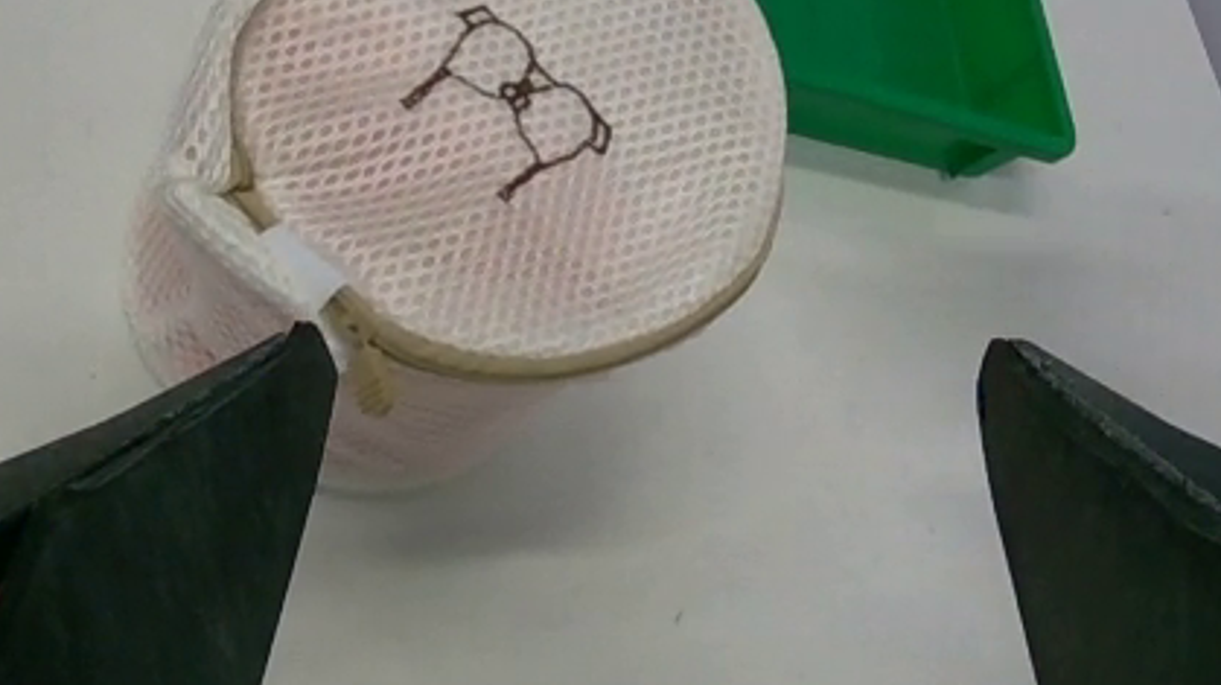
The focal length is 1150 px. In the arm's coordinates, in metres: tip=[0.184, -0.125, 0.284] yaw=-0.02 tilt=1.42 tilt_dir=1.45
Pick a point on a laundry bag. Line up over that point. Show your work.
Laundry bag: pixel (479, 141)
Where the gripper would land: (184, 638)
Offset right in the image ≈ 0.020 m
Offset up in the image ≈ 0.111 m
Image right, in the arm's axes = (cos(yaw), sin(yaw)) = (cos(-0.02), sin(-0.02)) = (1.000, -0.020)
Image up, in the arm's axes = (-sin(yaw), cos(yaw)) = (0.020, 1.000)
Move = offset right × image right + offset up × image up = 0.020 × (1.000, -0.020) + 0.111 × (0.020, 1.000) = (0.022, 0.111) m
New position = tip + move = (0.184, -0.125) + (0.022, 0.111) = (0.206, -0.014) m
Distance to move = √(0.022² + 0.111²) = 0.113 m
Lined up before the move (within 0.02 m)? 0.113 ≥ 0.02, so no
